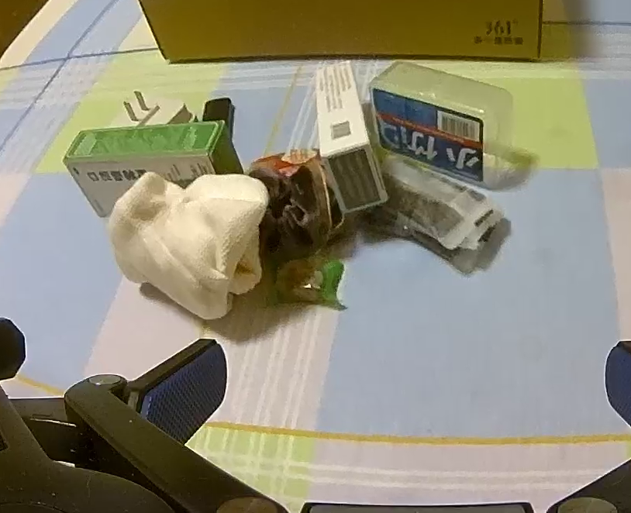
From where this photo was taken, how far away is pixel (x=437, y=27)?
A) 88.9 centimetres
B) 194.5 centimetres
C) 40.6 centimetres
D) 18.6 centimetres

C

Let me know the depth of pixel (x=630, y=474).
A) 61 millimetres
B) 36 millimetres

A

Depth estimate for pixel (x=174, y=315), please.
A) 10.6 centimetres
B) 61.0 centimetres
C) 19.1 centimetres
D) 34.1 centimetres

D

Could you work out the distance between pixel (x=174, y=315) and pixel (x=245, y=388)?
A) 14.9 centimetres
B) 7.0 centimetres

B

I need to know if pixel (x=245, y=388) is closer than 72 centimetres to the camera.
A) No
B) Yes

B

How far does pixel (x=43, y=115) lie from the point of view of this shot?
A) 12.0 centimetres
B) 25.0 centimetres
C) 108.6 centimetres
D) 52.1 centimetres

D

